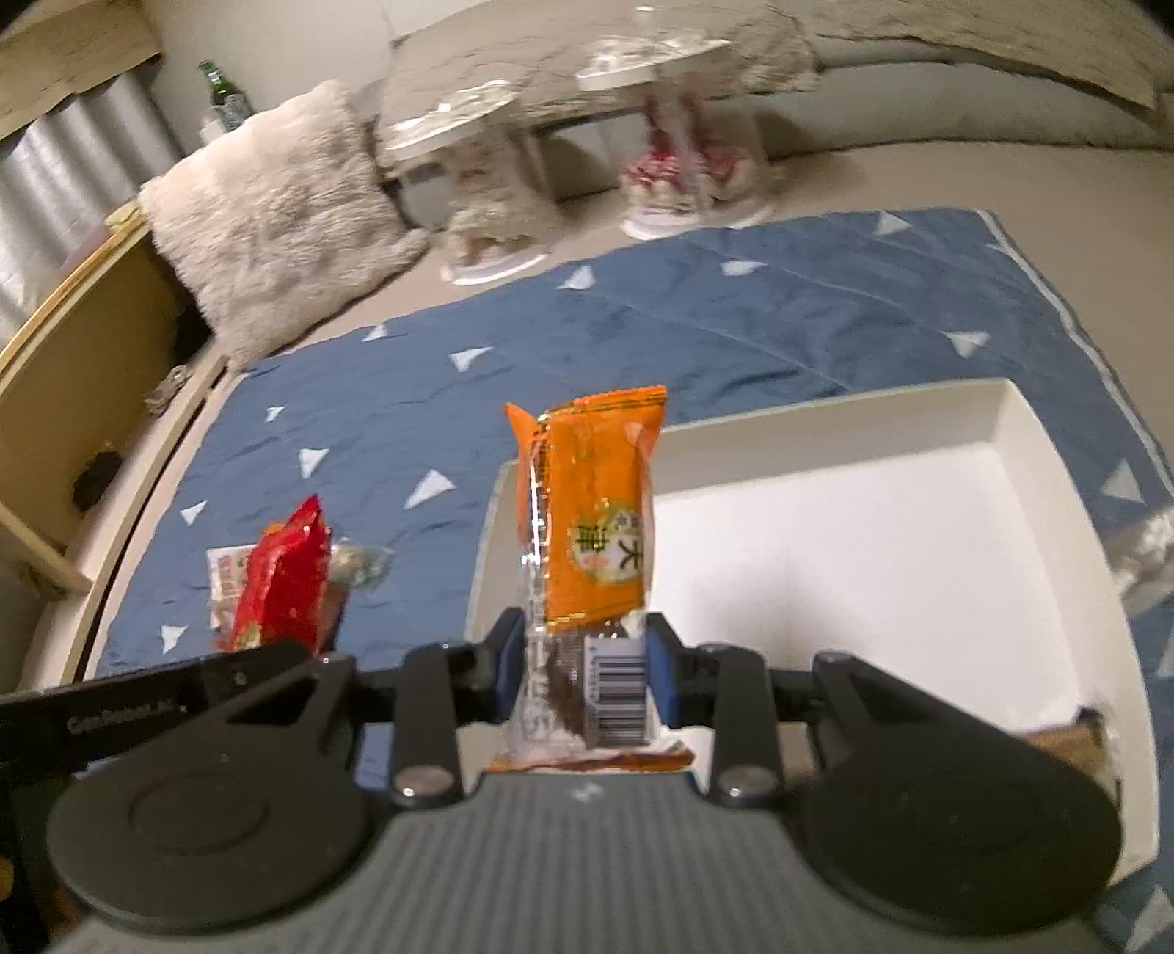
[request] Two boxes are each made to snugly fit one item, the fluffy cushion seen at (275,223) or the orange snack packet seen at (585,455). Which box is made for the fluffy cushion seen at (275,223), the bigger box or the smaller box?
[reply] the bigger box
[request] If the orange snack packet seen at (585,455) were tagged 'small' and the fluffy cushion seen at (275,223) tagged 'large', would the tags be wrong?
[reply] no
